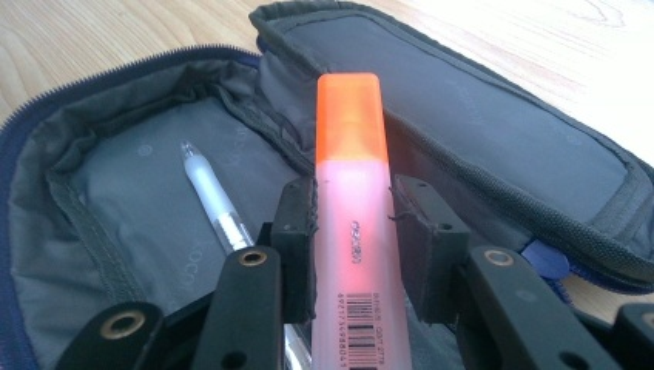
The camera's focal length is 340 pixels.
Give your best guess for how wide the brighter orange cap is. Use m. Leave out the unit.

0.018

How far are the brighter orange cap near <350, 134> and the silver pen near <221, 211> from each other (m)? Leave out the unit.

0.078

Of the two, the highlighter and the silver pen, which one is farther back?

silver pen

